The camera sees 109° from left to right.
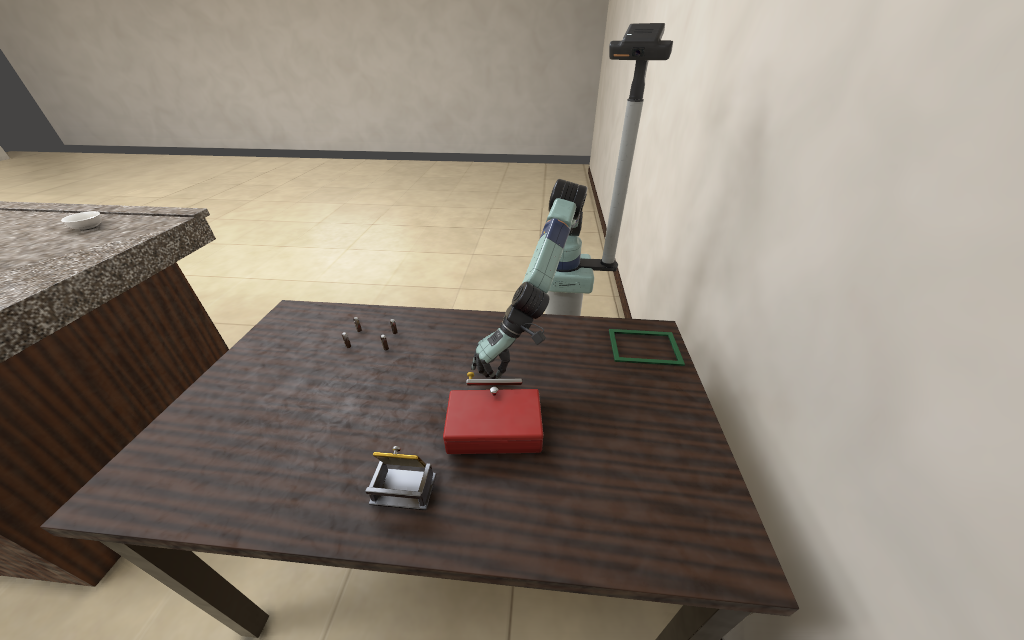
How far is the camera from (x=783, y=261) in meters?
0.94

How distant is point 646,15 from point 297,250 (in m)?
3.39

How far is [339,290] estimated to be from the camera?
114.49 inches

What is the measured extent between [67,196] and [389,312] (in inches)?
253.82

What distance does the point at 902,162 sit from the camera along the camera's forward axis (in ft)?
2.09

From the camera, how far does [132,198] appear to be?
465.3 cm

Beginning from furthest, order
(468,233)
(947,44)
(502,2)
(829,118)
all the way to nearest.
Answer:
(502,2)
(468,233)
(829,118)
(947,44)

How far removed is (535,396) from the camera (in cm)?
89.4

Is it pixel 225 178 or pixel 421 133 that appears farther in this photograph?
pixel 421 133

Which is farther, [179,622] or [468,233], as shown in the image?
[468,233]

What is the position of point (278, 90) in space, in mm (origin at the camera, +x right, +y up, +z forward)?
(-3943, 3875, 6251)

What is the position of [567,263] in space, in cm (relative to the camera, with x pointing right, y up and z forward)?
(22.9, 23.3, 152.6)

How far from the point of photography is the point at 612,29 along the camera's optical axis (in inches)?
156.70

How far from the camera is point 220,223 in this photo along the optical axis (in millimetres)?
4000

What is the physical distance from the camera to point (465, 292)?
2.88 meters

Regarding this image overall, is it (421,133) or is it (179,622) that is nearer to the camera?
(179,622)

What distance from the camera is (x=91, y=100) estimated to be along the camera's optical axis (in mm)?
6628

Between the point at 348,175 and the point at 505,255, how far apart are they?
3.50 metres

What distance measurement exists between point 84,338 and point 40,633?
0.97 meters

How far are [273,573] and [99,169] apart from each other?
25.487 feet

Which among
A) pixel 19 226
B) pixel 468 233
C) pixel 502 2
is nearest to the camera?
pixel 19 226

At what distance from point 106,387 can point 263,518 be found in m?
1.13

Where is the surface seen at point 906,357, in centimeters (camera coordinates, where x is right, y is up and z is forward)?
(65.0, -6.2, 61.0)
